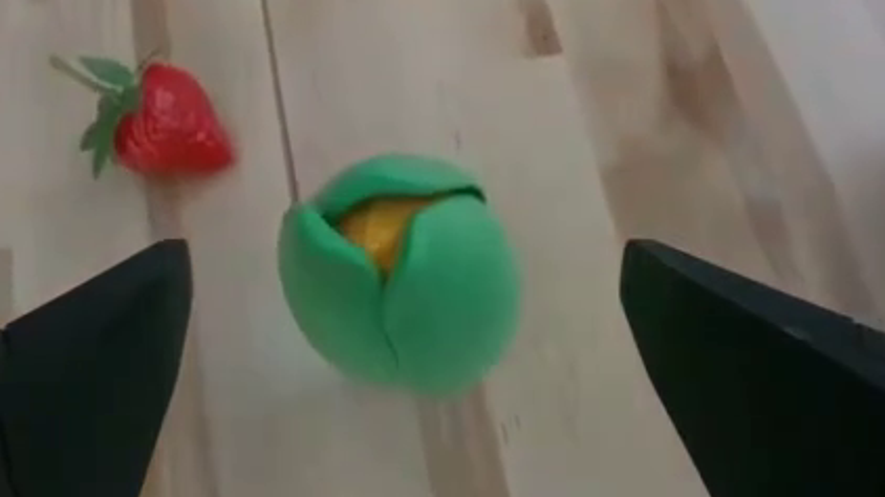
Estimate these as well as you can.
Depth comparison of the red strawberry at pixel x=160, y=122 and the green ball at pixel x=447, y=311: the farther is the red strawberry.
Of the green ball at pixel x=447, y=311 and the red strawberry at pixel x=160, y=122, the red strawberry is less tall.
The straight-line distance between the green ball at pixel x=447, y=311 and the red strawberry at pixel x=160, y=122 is 10.2 cm.
